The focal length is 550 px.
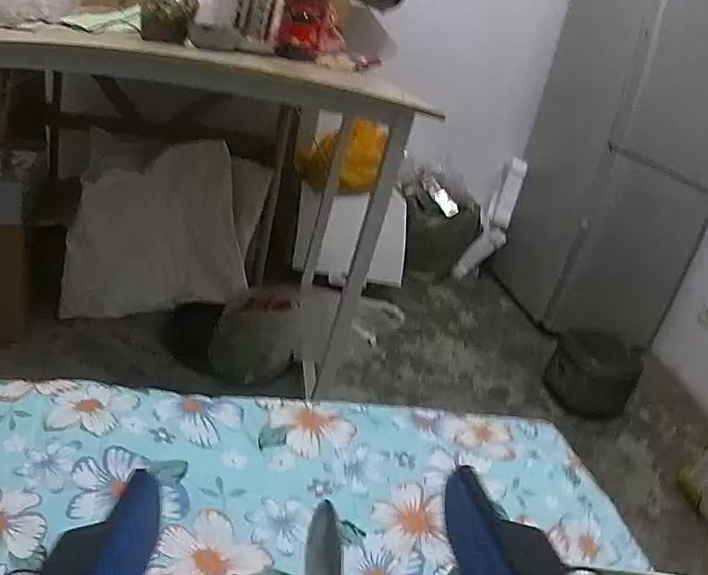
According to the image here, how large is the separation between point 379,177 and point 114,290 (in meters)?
0.770

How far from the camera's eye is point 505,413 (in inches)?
57.27

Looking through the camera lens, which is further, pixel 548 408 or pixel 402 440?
pixel 548 408

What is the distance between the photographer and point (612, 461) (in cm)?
137.7

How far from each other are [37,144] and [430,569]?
1426 mm

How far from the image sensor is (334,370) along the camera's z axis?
111.8cm

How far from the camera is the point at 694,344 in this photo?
198.0 centimetres

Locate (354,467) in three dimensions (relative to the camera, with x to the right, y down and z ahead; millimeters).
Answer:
(1, 129, 384)

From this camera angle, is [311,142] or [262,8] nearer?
[262,8]

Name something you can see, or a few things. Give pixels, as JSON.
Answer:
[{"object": "shiny metal spoon", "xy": [324, 566]}]

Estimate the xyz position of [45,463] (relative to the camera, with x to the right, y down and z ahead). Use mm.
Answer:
(-203, 113, 310)

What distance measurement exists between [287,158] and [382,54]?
64.9 cm

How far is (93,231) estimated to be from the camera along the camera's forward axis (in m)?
1.208

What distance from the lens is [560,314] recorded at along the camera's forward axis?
6.464 feet

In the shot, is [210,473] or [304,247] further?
[304,247]

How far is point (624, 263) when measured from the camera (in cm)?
191.2

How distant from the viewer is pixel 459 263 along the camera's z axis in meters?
2.226

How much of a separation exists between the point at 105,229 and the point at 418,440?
1068 mm
